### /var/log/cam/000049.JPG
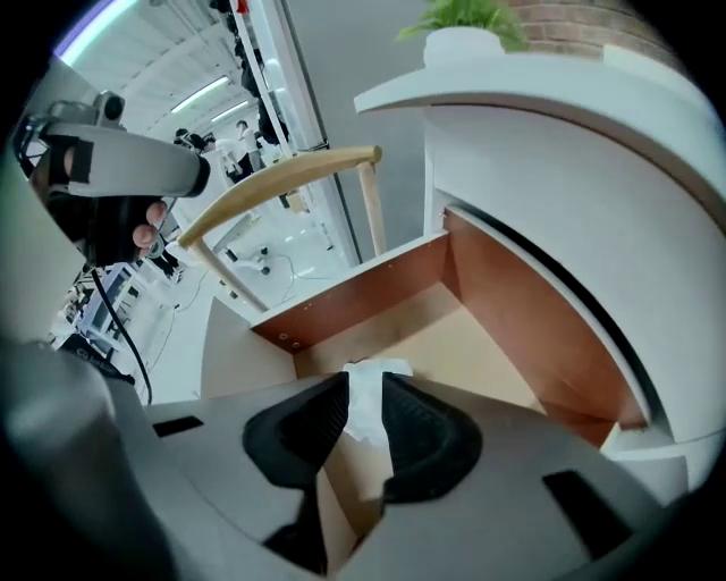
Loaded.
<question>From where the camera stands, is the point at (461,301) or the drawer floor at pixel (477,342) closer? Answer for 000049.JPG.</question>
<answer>The drawer floor at pixel (477,342).</answer>
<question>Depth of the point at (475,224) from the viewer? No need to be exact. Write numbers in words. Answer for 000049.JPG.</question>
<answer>Fifteen centimetres.</answer>
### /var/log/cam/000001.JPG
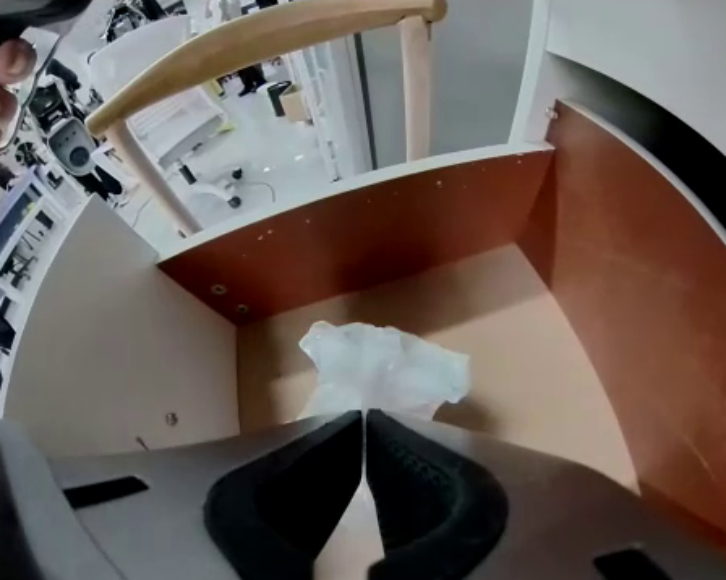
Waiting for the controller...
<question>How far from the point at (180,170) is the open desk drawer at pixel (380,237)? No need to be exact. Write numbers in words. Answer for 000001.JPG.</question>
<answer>One hundred forty-seven centimetres.</answer>
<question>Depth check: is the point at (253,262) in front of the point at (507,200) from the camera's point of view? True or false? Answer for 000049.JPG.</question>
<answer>False.</answer>
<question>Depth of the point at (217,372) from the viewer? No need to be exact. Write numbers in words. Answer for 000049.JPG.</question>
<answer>Eleven centimetres.</answer>
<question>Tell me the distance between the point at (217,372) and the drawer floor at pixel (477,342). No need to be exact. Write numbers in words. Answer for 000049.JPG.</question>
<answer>Twenty-nine centimetres.</answer>
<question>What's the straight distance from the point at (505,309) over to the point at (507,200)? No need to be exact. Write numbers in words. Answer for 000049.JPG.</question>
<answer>Twelve centimetres.</answer>
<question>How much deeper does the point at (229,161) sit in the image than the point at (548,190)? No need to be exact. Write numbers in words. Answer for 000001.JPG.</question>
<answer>One hundred thirty-one centimetres.</answer>
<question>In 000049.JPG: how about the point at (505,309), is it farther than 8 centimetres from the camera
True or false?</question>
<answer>True.</answer>
